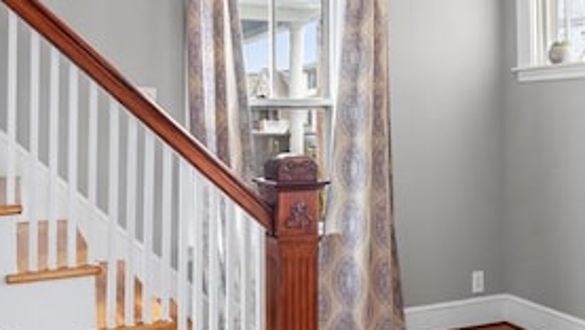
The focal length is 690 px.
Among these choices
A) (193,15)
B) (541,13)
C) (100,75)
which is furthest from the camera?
(541,13)

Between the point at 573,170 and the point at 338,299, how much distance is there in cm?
149

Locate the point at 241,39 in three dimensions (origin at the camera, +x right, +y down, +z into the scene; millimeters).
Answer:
(-262, -661, 3567)

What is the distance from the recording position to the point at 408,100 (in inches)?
159

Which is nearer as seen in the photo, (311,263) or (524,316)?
(311,263)

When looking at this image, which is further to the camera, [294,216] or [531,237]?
[531,237]

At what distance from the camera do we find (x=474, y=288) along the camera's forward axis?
4.30 metres

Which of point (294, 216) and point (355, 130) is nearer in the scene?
point (294, 216)

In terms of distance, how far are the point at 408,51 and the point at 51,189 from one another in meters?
2.48

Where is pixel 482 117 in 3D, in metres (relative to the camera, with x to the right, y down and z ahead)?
(1.20, -0.30, 4.29)

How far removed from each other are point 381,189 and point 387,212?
135mm

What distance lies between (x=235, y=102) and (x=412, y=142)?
3.89ft

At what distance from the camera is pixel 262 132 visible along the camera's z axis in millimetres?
3815

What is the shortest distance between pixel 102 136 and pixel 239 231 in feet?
3.52

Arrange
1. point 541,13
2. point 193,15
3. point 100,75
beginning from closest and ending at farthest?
point 100,75 < point 193,15 < point 541,13

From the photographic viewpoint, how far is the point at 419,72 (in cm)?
406

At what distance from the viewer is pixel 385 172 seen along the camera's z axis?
3.86 m

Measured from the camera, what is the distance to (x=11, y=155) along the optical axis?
82.3 inches

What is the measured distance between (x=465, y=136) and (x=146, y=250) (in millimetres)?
2511

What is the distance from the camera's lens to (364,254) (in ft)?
12.5

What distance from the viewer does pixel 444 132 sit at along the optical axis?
164 inches

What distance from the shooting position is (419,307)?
13.6ft

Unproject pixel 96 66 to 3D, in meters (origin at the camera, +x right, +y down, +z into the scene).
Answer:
(-0.62, -0.31, 2.18)
